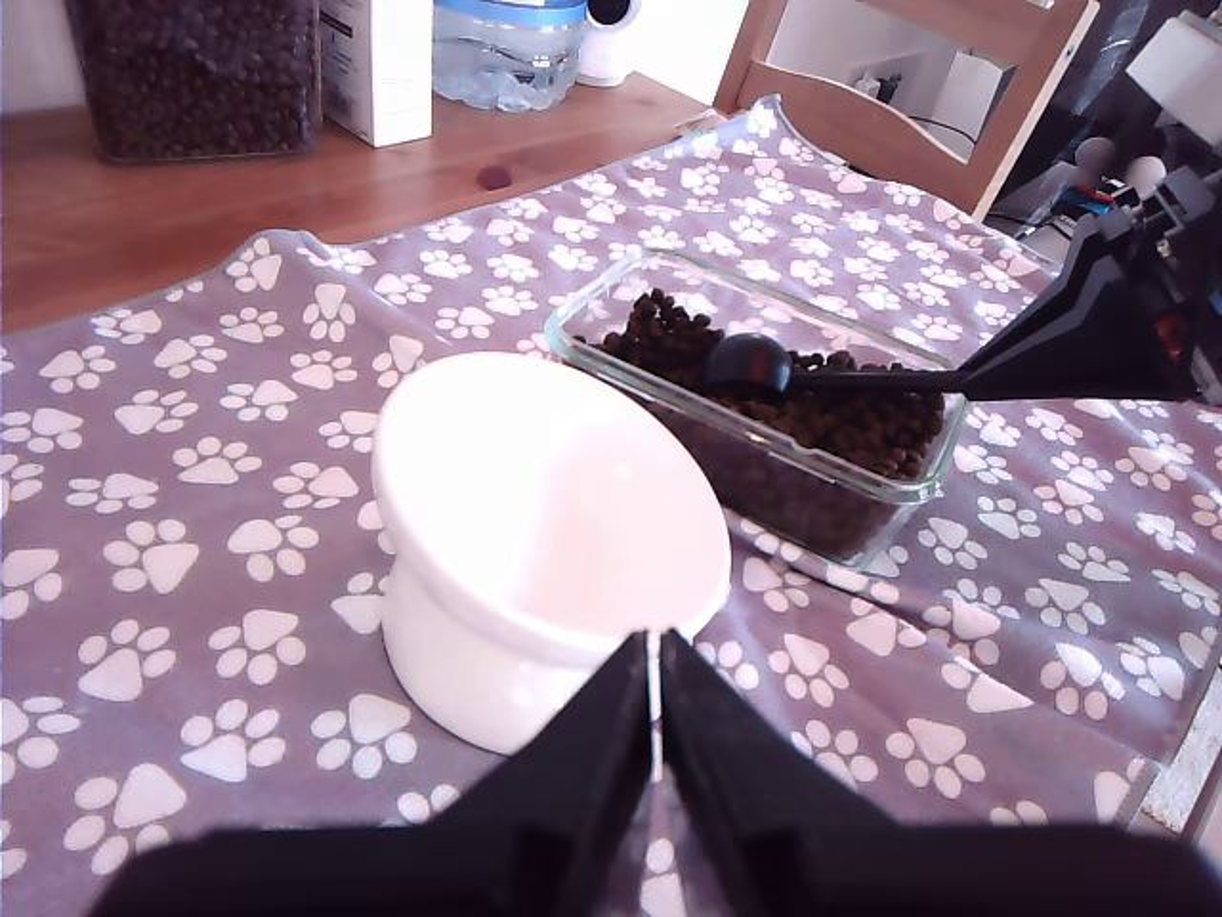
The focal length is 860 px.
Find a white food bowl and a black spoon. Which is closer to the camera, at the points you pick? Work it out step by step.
White food bowl: at (535, 533), depth ~ 31.9 cm
Black spoon: at (751, 362), depth ~ 40.2 cm
Compare the depths: 31.9 < 40.2
Closer to the camera: white food bowl
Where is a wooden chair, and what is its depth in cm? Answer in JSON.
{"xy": [863, 128], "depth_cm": 80.8}
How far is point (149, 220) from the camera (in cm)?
51.7
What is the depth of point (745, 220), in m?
0.65
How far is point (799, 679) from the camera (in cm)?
34.0
